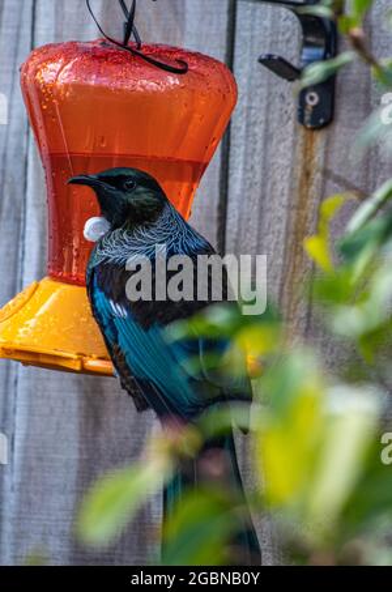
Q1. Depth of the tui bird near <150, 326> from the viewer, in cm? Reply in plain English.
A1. In camera coordinates, the tui bird near <150, 326> has a depth of 113.1 cm.

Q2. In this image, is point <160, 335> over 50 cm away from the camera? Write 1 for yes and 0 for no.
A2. 1

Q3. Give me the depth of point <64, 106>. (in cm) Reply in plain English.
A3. Point <64, 106> lies at roughly 120.2 cm from the camera.

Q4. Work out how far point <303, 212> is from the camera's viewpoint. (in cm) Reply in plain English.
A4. The estimated depth of point <303, 212> from the camera is 136.1 cm.

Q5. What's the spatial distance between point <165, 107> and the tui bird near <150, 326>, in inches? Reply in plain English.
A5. Straight-line distance, point <165, 107> to the tui bird near <150, 326>: 6.4 in.

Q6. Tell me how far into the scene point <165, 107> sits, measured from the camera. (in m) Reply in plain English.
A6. The distance between the lens and point <165, 107> is 1.195 m.

